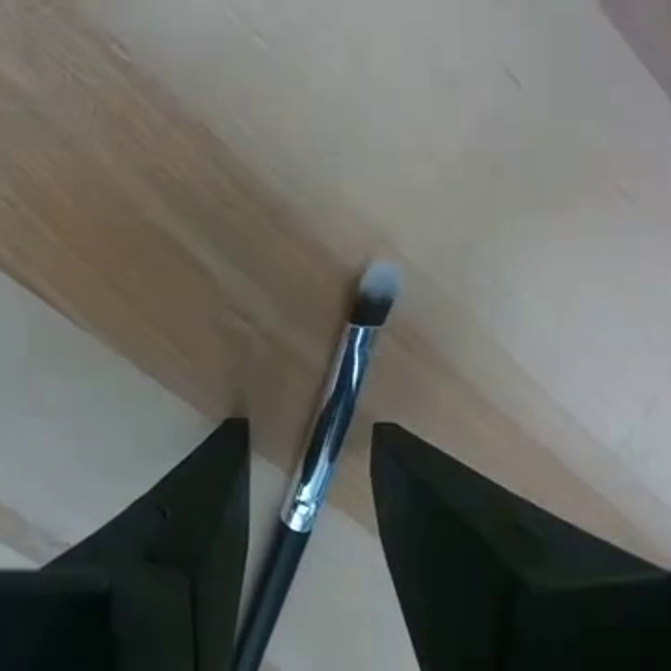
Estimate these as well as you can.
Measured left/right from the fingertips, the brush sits 1 cm right.
